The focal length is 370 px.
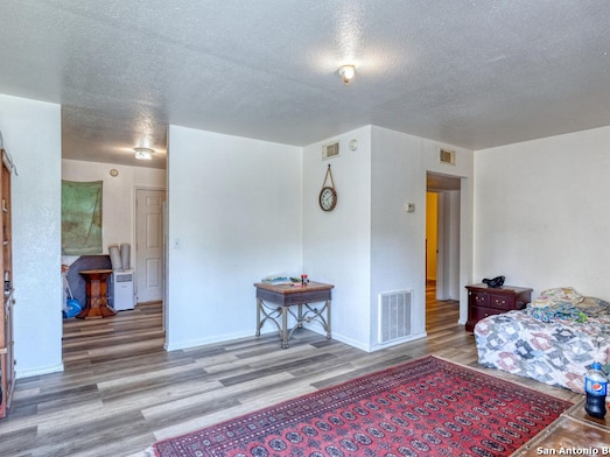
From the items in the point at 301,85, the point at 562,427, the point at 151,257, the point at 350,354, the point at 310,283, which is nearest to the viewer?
the point at 562,427

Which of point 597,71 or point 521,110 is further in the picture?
point 521,110

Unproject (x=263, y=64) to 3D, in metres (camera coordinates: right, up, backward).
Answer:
(-0.29, 1.16, -2.66)

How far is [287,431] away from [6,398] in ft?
6.74

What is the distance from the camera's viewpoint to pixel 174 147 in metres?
4.29

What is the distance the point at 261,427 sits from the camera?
2.50m

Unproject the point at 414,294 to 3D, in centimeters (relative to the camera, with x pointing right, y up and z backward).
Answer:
(136, -82, -454)

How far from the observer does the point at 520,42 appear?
2227mm

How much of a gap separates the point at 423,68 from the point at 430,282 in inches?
295

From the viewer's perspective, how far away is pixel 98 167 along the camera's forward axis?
651cm

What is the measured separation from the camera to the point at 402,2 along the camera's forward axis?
1883mm

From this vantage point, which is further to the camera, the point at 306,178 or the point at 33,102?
the point at 306,178

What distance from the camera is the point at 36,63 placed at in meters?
2.76

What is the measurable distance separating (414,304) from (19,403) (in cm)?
387

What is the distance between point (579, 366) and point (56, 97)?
4989mm

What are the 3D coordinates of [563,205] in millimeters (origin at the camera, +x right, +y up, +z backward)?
(3089, 271, -4264)

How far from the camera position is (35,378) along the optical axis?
11.4 ft

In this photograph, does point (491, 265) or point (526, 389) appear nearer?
point (526, 389)

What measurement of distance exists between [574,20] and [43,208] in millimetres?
4292

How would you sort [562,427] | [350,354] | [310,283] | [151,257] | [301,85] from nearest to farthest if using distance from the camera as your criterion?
[562,427] < [301,85] < [350,354] < [310,283] < [151,257]

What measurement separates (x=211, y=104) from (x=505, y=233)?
400 centimetres

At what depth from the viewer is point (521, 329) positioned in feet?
10.9

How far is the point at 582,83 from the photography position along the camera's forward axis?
279 cm
